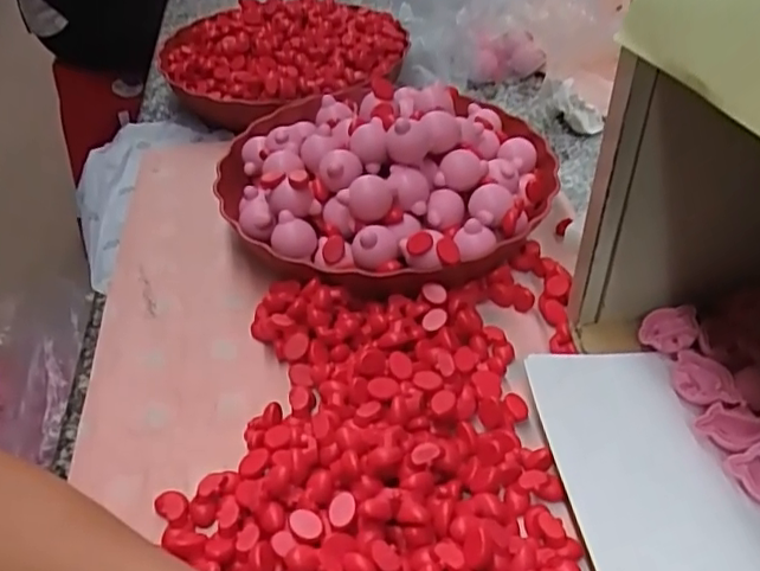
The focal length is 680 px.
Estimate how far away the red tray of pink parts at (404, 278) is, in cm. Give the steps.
Edges: (213, 180), (557, 192)
True size: about 24.5 cm
Size in pixels = sqrt((557 - 213)^2 + (192 - 180)^2) = 344 px
Depth = focal length * true size / size in pixels = 680 * 24.5 / 344 = 48.4 cm
